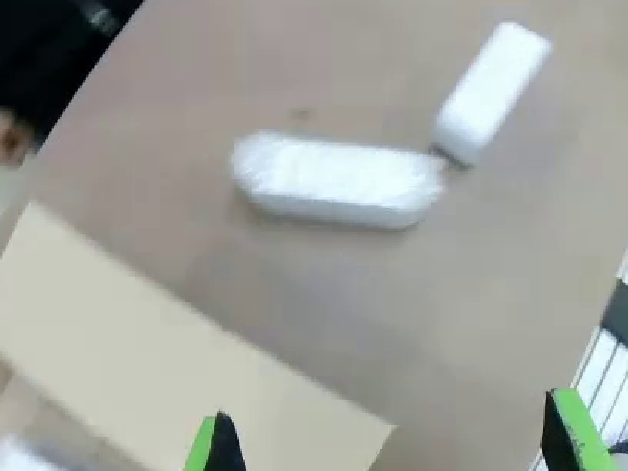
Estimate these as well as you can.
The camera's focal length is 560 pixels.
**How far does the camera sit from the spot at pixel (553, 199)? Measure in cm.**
51.7 cm

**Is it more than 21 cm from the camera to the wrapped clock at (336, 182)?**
yep

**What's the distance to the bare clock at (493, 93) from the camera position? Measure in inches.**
18.4 in

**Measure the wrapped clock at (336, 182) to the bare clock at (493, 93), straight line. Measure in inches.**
6.5 in

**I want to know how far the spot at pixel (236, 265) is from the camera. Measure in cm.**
52.1 cm

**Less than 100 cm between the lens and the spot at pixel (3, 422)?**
yep

